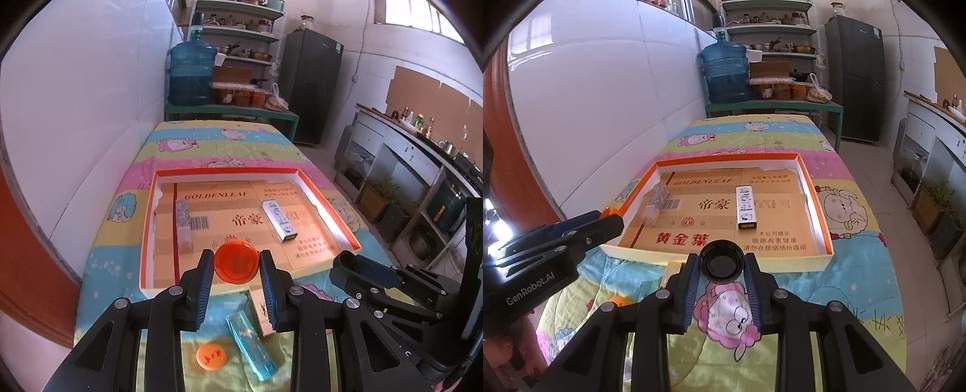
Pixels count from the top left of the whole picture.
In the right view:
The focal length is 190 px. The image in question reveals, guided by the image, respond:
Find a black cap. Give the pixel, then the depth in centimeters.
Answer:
(722,262), 12.2 centimeters

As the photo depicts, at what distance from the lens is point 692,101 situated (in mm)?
764

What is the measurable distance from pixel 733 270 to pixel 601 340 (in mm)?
89

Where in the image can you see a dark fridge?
[856, 78]

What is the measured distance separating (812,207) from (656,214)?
236mm

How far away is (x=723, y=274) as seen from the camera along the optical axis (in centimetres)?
11.8

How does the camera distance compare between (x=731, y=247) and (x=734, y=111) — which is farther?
(x=734, y=111)

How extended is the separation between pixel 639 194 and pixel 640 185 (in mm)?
17

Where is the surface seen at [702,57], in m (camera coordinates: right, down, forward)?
(-0.123, -0.906, 0.818)

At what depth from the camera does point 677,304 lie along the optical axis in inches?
2.97

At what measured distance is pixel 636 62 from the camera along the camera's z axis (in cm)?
35.7

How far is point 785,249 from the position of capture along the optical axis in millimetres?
213

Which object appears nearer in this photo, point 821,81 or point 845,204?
point 845,204

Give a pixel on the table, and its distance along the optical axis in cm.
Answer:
(860,265), 17.3 cm

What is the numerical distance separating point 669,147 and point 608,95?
258 mm

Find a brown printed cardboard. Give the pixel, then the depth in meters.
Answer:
(712, 217), 0.270 meters

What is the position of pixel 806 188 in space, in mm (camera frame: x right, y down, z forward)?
(134, -36, 271)

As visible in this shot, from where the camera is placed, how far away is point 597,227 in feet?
0.366

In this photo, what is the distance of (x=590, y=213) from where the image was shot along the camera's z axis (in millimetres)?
142

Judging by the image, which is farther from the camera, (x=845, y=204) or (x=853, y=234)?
(x=845, y=204)

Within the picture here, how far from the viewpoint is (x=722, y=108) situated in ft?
3.105

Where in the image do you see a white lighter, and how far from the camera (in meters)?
(746,209), 0.255 meters
